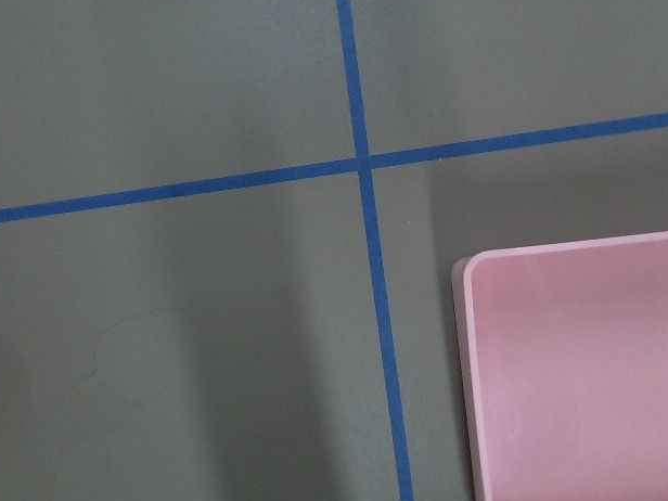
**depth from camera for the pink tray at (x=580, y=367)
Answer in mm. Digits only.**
374

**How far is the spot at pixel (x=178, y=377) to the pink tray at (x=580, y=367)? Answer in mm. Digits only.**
307

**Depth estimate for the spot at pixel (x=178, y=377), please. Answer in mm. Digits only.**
395

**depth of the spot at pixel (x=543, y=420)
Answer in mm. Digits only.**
377

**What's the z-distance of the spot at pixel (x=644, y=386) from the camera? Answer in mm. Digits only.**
371

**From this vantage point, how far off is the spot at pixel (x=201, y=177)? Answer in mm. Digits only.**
388

